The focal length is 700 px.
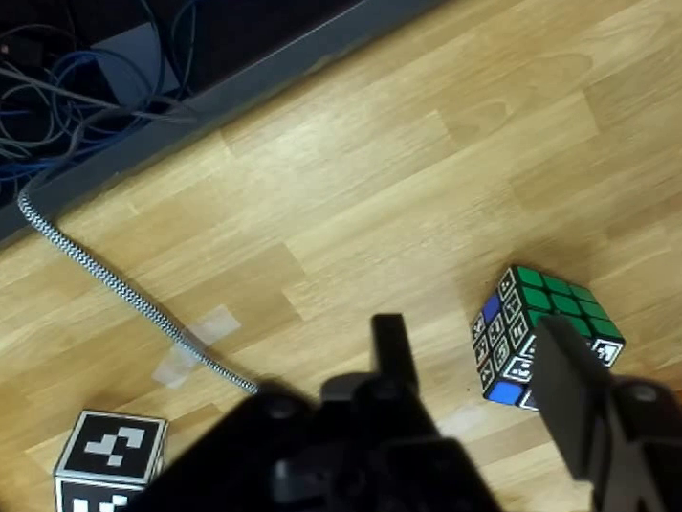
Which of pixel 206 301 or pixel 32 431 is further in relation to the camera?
pixel 32 431

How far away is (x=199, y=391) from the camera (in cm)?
45.0

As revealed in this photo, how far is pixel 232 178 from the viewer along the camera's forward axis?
37.8cm

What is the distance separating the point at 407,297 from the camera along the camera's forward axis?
41.4 centimetres

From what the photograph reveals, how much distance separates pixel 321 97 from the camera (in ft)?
1.170

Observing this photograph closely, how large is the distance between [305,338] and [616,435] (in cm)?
32.2

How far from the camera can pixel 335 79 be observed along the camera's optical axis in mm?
352

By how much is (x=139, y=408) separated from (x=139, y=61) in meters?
0.779

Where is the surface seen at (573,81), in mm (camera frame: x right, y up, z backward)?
(116, 87, -351)

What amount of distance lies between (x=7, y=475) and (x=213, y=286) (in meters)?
0.223

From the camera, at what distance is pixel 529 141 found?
36.6cm

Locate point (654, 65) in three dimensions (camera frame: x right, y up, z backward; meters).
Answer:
(0.154, 0.094, -0.346)

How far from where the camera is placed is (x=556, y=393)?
15.1 centimetres

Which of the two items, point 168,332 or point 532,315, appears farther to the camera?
point 168,332

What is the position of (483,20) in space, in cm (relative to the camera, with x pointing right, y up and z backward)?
(6.8, 11.2, -33.7)

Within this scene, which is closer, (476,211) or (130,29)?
(476,211)

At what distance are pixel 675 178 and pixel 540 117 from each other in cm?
8.4

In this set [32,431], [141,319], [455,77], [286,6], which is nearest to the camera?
[455,77]

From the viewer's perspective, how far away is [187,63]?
1114 millimetres

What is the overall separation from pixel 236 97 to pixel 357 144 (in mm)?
72

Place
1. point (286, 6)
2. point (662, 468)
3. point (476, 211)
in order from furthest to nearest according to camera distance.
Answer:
point (286, 6), point (476, 211), point (662, 468)

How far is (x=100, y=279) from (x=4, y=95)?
843 millimetres

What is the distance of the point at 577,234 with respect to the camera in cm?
39.4
